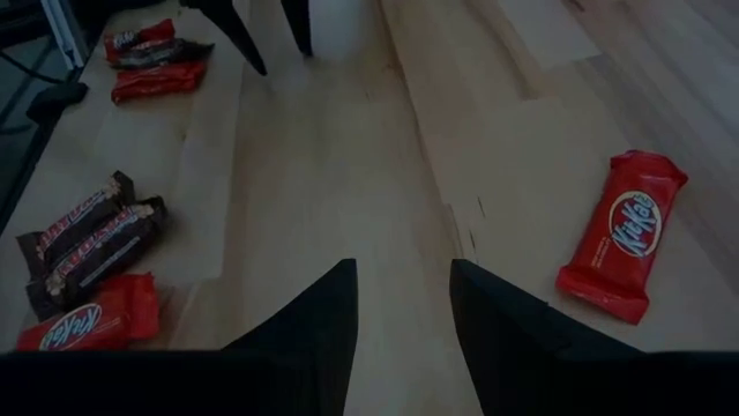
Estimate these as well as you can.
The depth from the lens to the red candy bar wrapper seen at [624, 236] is 17.7 centimetres.
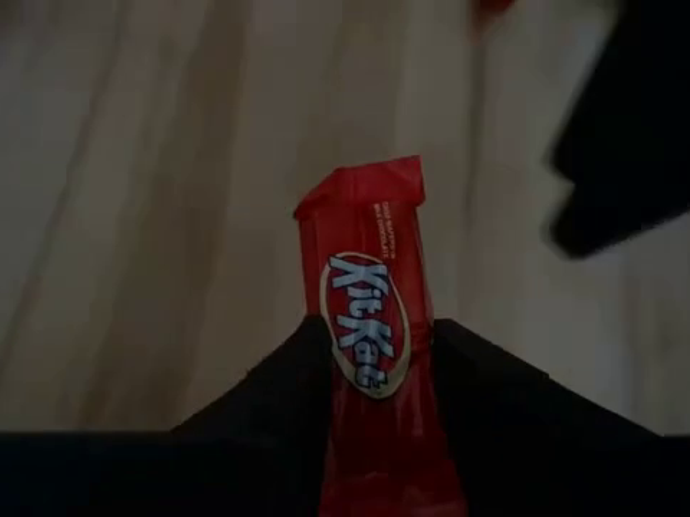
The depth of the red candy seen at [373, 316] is 9.9 centimetres.
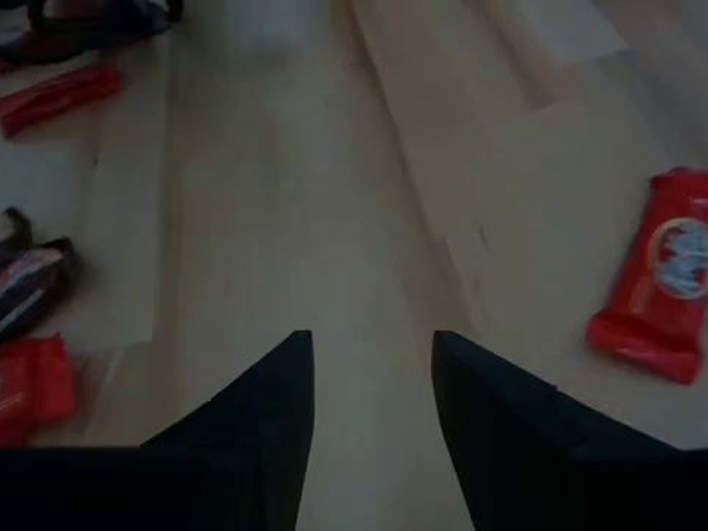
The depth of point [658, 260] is 18.7 centimetres.
